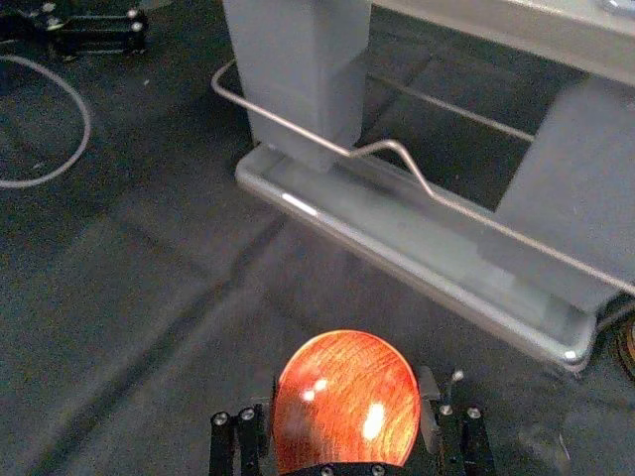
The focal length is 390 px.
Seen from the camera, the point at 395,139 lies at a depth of 30.0 centimeters.
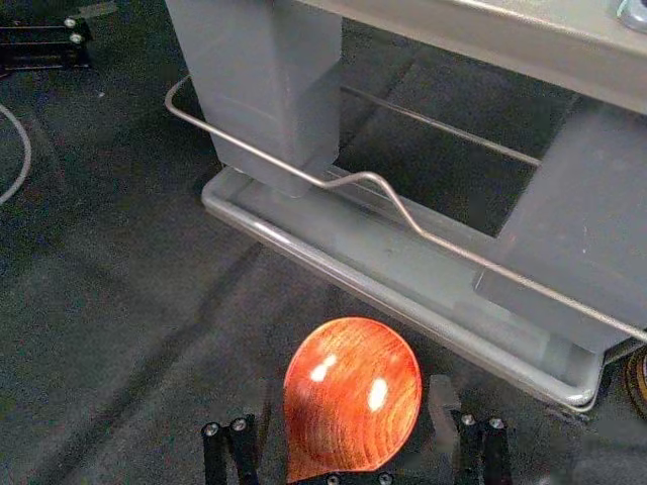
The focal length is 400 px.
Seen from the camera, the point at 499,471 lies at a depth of 12.2 centimeters.
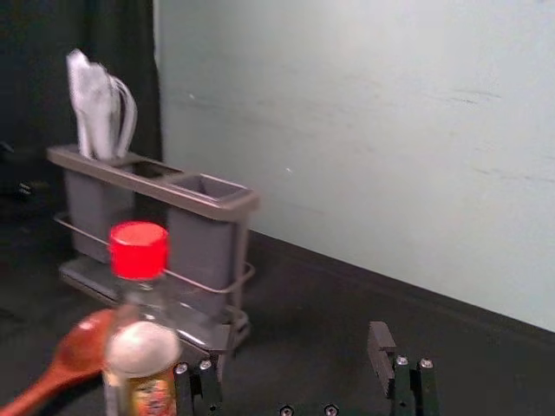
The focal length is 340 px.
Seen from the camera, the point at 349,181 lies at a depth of 79.9 centimeters.
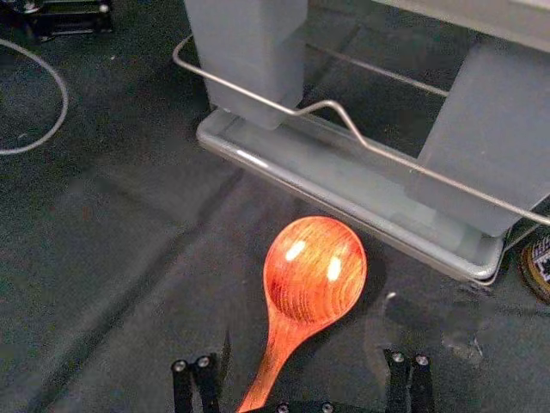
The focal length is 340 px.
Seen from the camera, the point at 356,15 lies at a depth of 36.7 centimeters.
